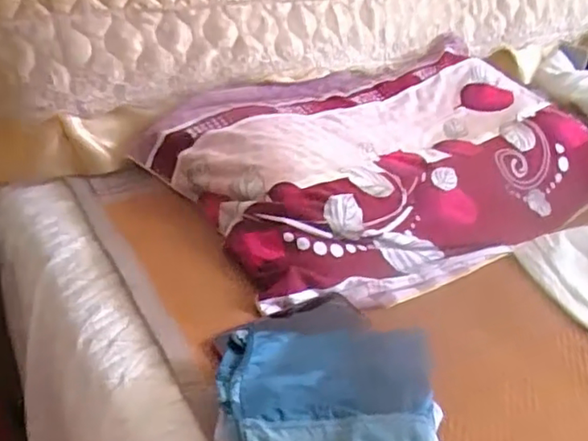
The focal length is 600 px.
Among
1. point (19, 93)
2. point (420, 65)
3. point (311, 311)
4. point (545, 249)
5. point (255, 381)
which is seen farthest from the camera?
point (420, 65)

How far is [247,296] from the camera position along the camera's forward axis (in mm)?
688

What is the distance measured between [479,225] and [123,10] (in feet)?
1.853

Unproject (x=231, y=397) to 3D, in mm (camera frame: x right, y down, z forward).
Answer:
(-51, 145, 496)

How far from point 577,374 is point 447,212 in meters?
0.271

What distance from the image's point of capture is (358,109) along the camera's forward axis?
93.3 cm

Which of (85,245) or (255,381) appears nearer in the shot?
(255,381)

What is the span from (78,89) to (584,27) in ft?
3.429

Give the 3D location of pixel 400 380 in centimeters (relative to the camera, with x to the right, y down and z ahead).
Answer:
(8.9, 13.3, 50.1)

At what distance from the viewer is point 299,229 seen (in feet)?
2.302

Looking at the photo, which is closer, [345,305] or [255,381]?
[255,381]

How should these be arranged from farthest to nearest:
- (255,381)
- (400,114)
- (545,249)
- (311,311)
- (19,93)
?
(400,114), (19,93), (545,249), (311,311), (255,381)

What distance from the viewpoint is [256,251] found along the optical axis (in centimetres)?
71.0

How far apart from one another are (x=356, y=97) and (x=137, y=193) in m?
0.370

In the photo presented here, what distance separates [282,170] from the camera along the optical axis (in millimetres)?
754

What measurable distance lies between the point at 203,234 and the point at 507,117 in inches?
19.84

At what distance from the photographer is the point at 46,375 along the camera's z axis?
0.719 m

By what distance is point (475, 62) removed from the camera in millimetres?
1035

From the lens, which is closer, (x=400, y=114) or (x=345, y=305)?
(x=345, y=305)

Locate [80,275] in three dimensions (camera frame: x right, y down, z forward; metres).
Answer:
(-0.250, 0.064, 0.711)

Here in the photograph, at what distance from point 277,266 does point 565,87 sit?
63.0cm

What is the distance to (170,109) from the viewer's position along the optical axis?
884 millimetres

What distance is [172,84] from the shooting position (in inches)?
35.00
